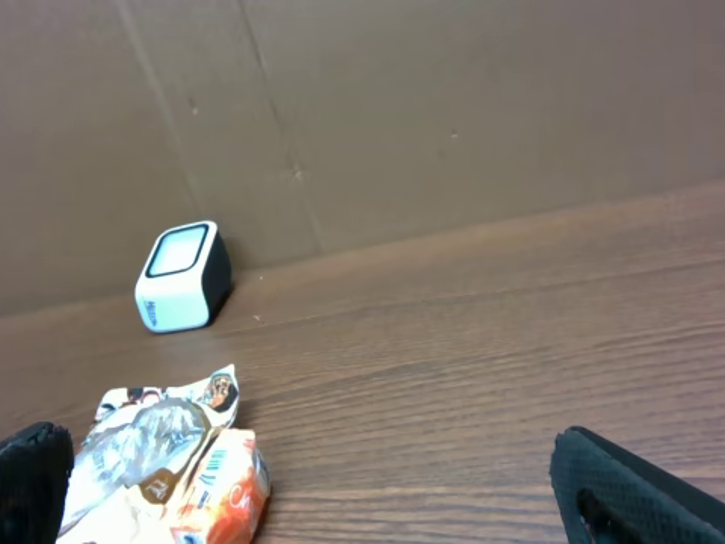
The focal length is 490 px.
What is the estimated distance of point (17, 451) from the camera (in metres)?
0.073

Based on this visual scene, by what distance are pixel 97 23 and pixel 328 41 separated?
0.280m

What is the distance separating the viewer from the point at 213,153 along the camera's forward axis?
0.614m

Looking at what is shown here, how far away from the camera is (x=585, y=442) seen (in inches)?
3.52

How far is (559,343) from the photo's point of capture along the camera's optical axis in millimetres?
390

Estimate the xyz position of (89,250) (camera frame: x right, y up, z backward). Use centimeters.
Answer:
(-41.3, 3.3, -70.6)

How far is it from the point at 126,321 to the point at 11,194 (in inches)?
10.85

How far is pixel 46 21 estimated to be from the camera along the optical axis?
557 millimetres

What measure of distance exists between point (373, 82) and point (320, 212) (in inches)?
6.81

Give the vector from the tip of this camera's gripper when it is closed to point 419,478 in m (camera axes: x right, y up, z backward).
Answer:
(0.043, -0.094, -0.214)

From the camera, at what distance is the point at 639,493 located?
0.075 metres

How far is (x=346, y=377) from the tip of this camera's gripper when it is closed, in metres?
0.327

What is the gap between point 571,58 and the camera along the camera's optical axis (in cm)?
52.8

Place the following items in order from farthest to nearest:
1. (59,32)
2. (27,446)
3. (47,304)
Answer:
(47,304) → (59,32) → (27,446)

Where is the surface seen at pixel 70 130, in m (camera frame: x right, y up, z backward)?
(-0.391, 0.189, -0.620)

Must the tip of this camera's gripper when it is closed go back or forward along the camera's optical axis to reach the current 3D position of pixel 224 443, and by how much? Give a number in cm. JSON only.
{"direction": "forward", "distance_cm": 20.7}

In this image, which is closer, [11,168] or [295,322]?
[295,322]

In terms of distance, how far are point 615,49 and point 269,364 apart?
0.472 meters

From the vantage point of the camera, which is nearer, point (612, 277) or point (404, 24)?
point (612, 277)

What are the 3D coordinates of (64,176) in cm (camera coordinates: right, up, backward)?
(-42.0, 13.5, -65.3)

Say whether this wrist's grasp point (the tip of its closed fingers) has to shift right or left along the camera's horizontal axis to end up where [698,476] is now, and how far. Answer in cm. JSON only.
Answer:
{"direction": "right", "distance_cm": 18.4}

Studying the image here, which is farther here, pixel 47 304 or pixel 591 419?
pixel 47 304

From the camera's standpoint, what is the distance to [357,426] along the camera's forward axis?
36.0 centimetres

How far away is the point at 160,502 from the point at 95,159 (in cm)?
50.7

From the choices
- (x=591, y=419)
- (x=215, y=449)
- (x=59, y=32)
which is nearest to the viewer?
(x=215, y=449)

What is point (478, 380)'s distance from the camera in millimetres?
376

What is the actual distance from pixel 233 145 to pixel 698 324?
20.00 inches
